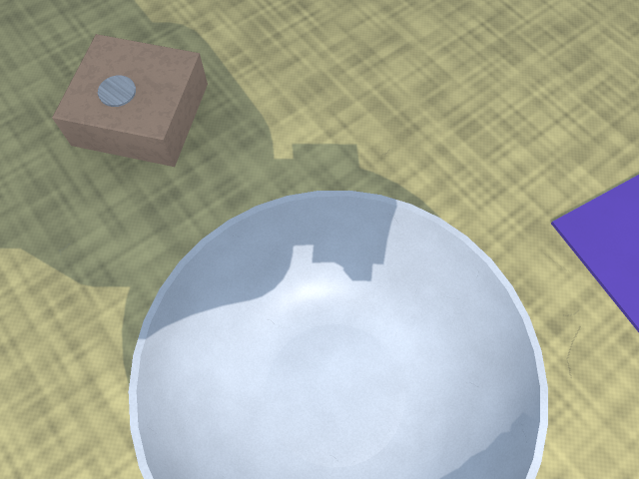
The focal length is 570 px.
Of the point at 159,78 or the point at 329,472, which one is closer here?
the point at 329,472

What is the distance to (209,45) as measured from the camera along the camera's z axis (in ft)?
1.174

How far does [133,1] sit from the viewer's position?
1.225 feet

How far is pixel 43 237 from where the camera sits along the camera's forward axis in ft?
0.992

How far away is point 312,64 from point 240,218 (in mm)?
144

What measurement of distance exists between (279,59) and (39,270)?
18.4 cm

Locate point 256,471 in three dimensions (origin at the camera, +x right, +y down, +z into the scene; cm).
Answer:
(-2.7, 10.0, 24.6)

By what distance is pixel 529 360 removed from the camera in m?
0.228

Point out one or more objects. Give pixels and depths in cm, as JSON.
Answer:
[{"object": "bowl", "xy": [337, 351], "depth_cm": 27.3}, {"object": "coin", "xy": [116, 91], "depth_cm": 30.6}, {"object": "box", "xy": [150, 109], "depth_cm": 30.3}]

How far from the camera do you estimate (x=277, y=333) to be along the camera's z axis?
27.6 centimetres

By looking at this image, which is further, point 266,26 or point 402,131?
point 266,26

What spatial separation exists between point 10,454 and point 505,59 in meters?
0.341

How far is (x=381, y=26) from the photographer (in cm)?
36.5

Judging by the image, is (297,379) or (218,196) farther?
(218,196)

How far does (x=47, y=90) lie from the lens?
0.343 m

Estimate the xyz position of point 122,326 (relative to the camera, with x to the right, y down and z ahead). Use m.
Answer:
(-0.097, 0.043, 0.282)

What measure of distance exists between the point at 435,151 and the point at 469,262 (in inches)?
3.81

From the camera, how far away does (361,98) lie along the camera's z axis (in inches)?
13.41
